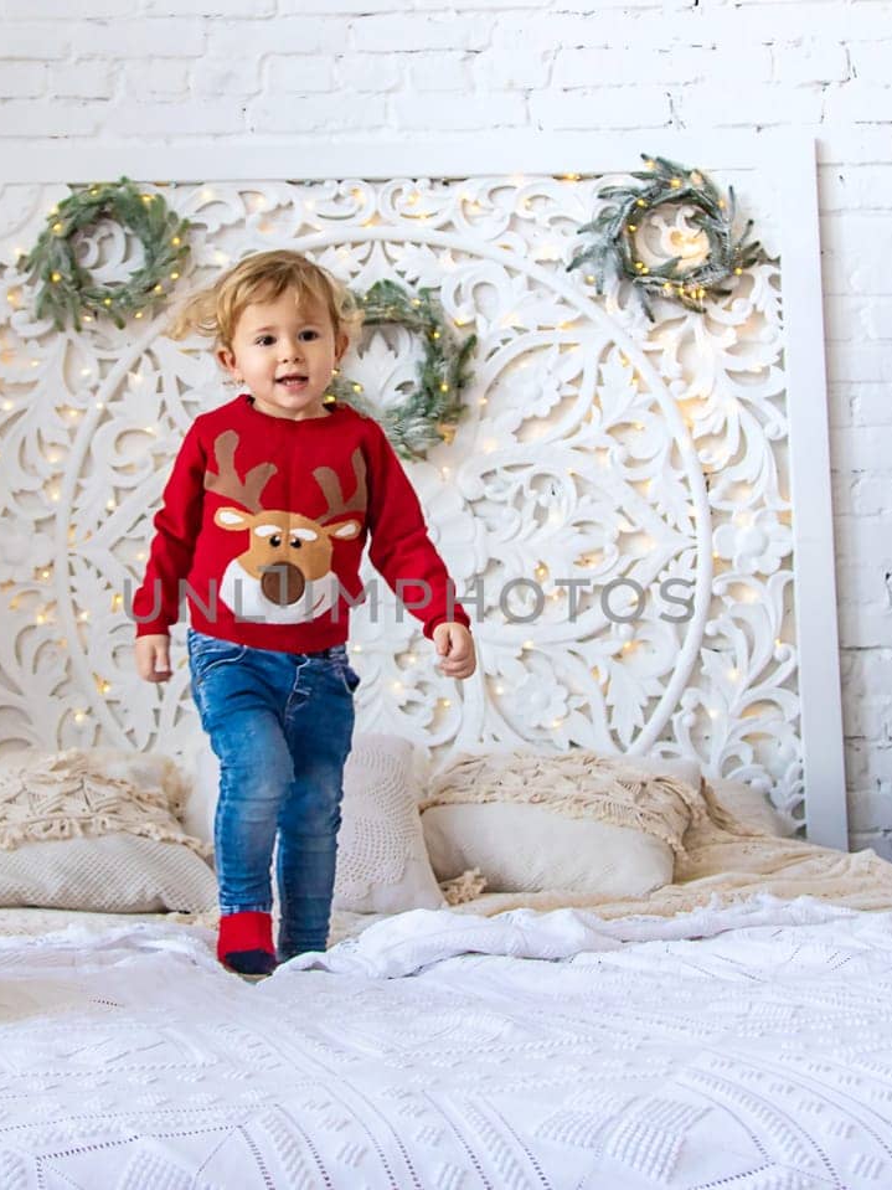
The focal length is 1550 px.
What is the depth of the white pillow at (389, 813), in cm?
234.6
